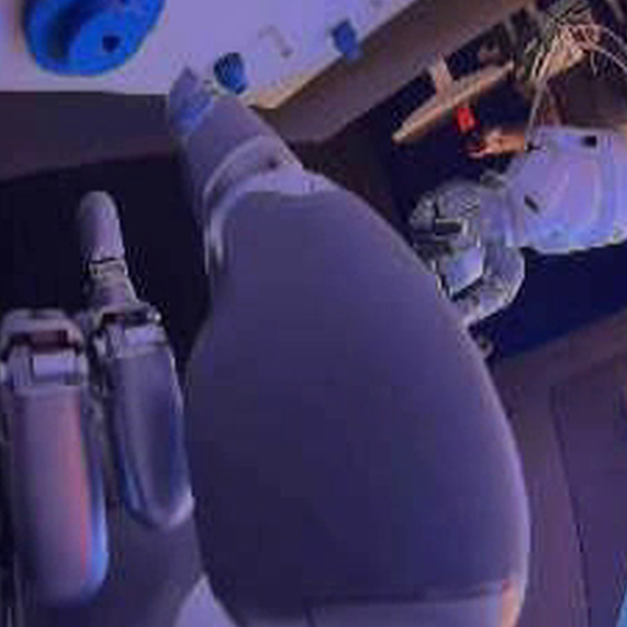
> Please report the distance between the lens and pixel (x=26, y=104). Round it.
around 14 centimetres
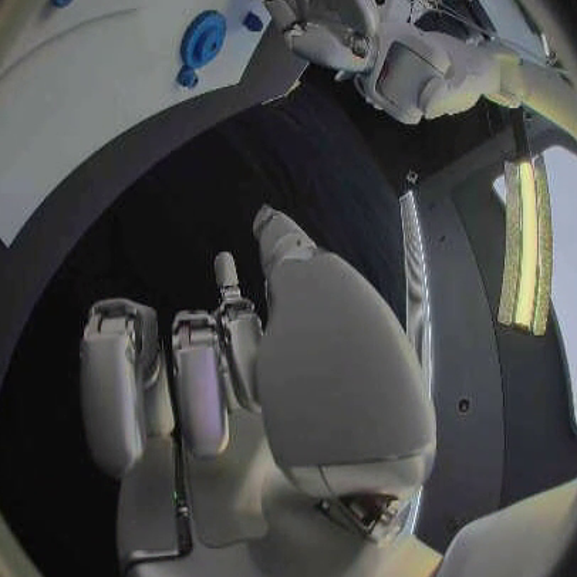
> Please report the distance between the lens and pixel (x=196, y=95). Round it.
around 21 centimetres
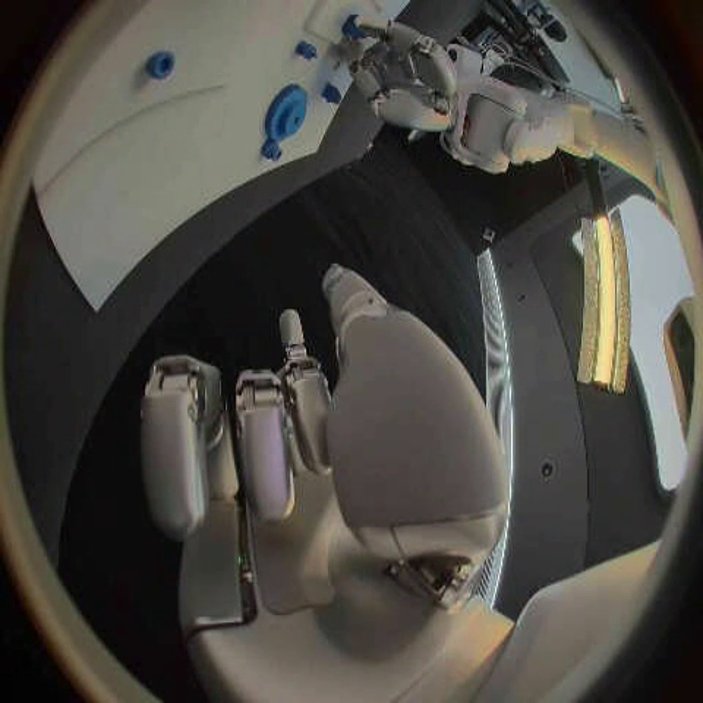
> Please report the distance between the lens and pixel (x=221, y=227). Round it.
around 23 centimetres
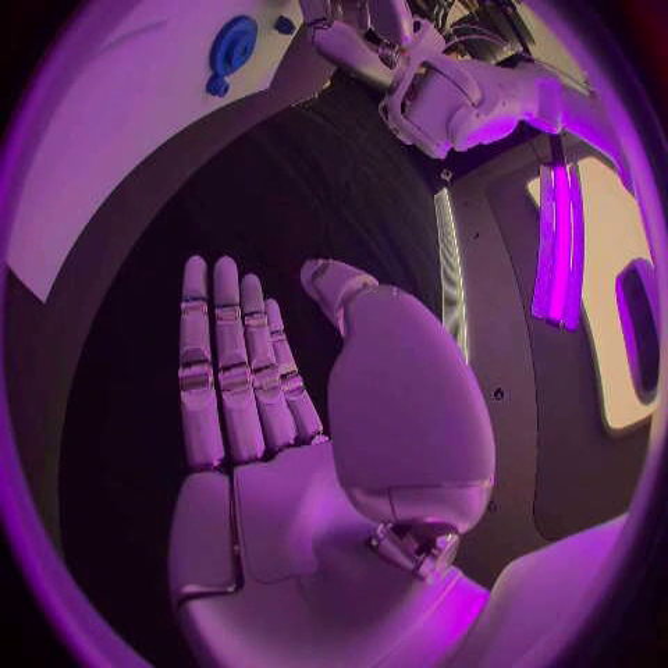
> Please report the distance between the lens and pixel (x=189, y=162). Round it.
around 19 centimetres
